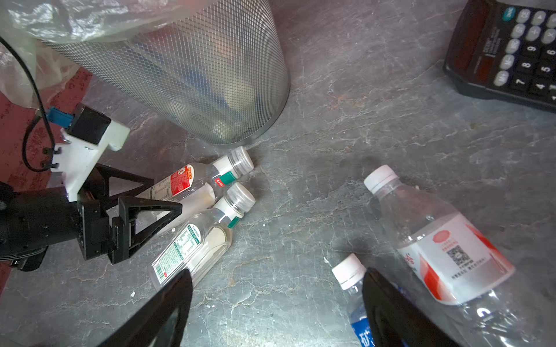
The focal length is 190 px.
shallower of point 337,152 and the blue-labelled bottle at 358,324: the blue-labelled bottle at 358,324
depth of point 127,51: 180 mm
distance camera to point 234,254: 288 mm
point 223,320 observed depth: 265 mm
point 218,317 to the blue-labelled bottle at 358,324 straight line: 190 mm
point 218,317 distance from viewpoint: 268 mm
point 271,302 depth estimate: 252 mm
